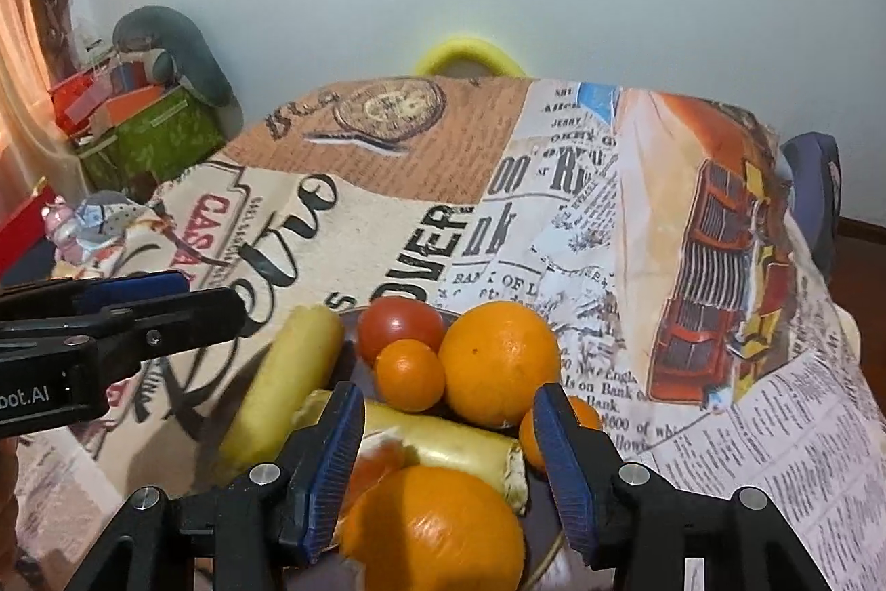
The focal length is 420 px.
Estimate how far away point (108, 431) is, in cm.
22.3
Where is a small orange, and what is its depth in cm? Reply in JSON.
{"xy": [410, 380], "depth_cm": 18.2}
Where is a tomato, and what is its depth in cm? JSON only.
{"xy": [391, 318], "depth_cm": 21.4}
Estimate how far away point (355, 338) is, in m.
0.25
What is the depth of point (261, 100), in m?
1.32
